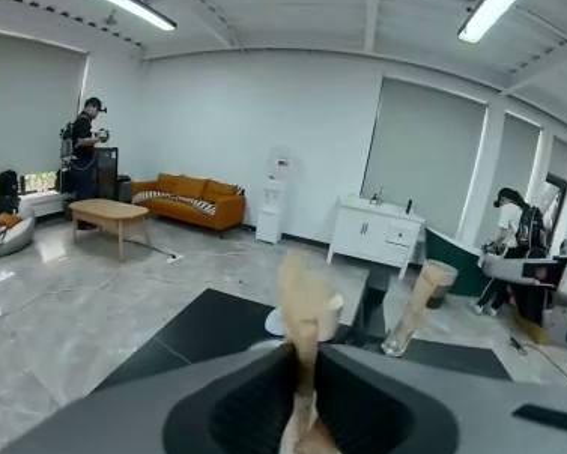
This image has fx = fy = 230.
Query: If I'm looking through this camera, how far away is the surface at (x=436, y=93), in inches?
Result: Roughly 94.9 inches from the viewpoint.
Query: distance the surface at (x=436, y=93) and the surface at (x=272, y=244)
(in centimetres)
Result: Roughly 304.4 centimetres in a straight line.
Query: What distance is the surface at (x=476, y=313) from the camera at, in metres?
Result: 1.868 metres from the camera.
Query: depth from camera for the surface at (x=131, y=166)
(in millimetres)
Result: Looks like 3832 millimetres.
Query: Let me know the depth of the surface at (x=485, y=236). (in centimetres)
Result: Roughly 255.8 centimetres from the viewpoint.
